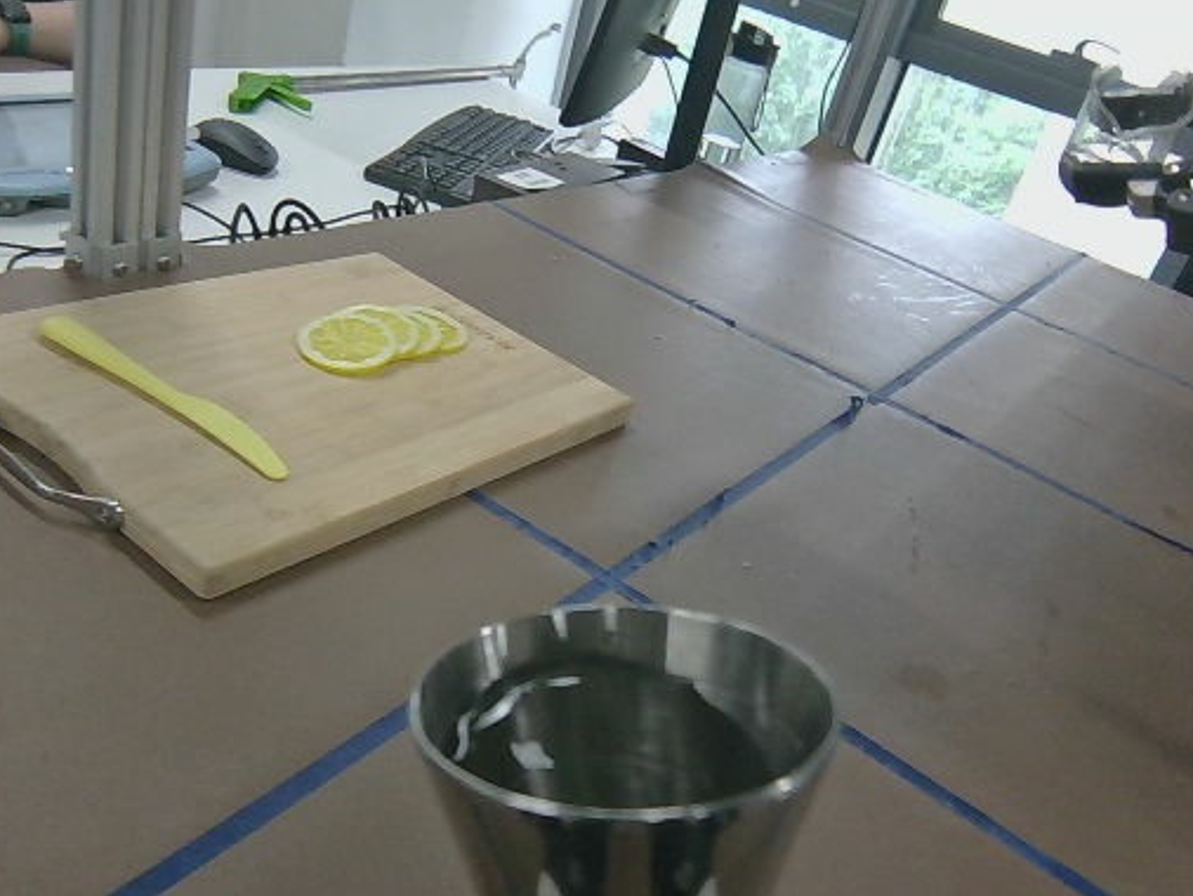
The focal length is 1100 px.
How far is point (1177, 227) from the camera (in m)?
0.49
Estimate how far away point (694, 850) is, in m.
0.15
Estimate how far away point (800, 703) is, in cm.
16.8
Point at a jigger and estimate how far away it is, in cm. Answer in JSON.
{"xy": [625, 758], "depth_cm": 17.9}
